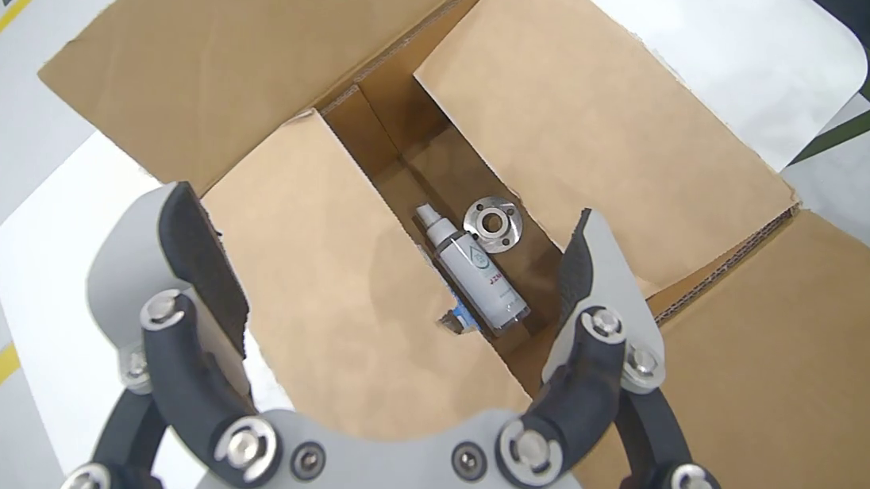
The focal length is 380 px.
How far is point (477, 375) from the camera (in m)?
0.202
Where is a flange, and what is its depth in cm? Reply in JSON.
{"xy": [493, 223], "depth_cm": 37.0}
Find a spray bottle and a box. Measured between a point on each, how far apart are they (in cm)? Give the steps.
Spray bottle: pixel (472, 271), depth ≈ 34.0 cm
Box: pixel (282, 9), depth ≈ 23.7 cm
Difference in the image plane ≈ 23.3 cm
Depth difference = 34.0 - 23.7 = 10.3 cm
Distance = √(difference in the image plane² + depth difference²) = √(23.3² + 10.3²) = 25.5 cm
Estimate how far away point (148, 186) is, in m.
0.485
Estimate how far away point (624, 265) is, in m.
0.096
